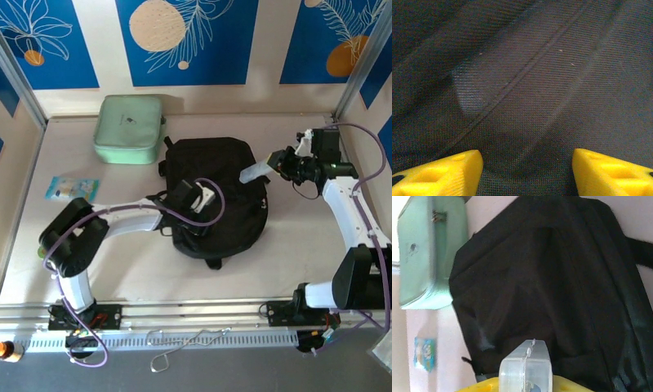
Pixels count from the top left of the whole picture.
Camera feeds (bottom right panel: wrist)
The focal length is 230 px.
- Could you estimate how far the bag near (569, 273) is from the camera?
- In camera coordinates, the bag near (569, 273) has a depth of 0.242 m.
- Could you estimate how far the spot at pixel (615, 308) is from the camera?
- In camera coordinates, the spot at pixel (615, 308) has a depth of 0.200 m.
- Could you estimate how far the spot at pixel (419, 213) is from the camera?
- In camera coordinates, the spot at pixel (419, 213) has a depth of 0.502 m.
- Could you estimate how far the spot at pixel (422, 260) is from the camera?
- In camera coordinates, the spot at pixel (422, 260) has a depth of 0.479 m.
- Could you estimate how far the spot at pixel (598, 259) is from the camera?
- In camera coordinates, the spot at pixel (598, 259) has a depth of 0.216 m.
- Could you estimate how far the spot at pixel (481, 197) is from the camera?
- In camera coordinates, the spot at pixel (481, 197) has a depth of 0.503 m.
